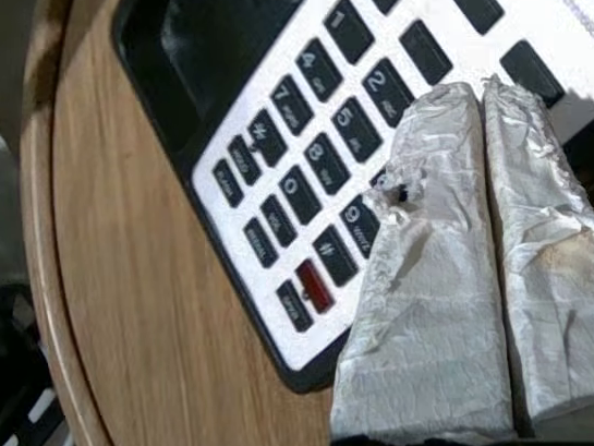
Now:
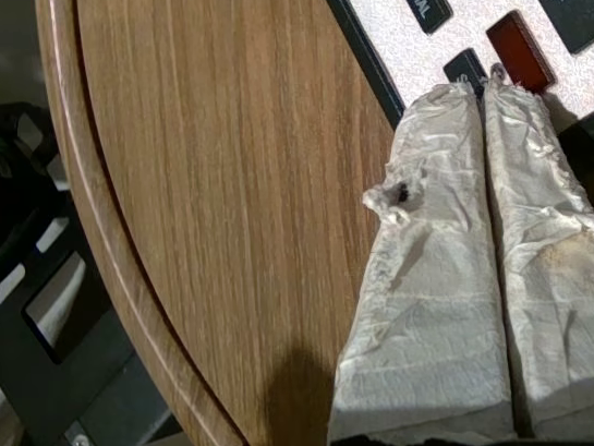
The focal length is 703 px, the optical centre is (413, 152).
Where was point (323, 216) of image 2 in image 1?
[236, 386]
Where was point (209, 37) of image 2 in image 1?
[151, 252]
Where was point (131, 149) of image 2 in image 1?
[97, 338]
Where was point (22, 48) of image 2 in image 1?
[18, 236]
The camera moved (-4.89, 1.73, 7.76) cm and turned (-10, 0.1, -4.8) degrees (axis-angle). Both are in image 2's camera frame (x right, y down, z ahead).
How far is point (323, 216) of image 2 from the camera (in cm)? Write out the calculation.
Same point in image 1: (236, 386)
Lens distortion: small
Corrected for the turn = (236, 386) rotated by (10, -0.1, 4.8) degrees = (228, 241)
Parallax in x = 228 - 323 = -95 px
Pixels from centre = 228 - 413 = -185 px
Depth = (focal length · move right - pixels from centre · move ahead) / parallax = (703 · (-4.89) - (-185) · 7.76) / (-95) = (-3437.67 - (-1435.6)) / (-95) = -2002.07 / (-95) = 21.1 cm
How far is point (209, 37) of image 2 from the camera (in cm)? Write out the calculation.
Same point in image 1: (151, 252)
Lens distortion: small
Corrected for the turn = (151, 252) rotated by (10, -0.1, 4.8) degrees = (149, 107)
Parallax in y = 107 - 37 = 70 px
Pixels from centre = 107 - 152 = -45 px
Depth = (focal length · move down - pixels from centre · move ahead) / parallax = (703 · 1.73 - (-45) · 7.76) / 70 = (1216.19 - (-349.2)) / 70 = 1565.39 / 70 = 22.4 cm
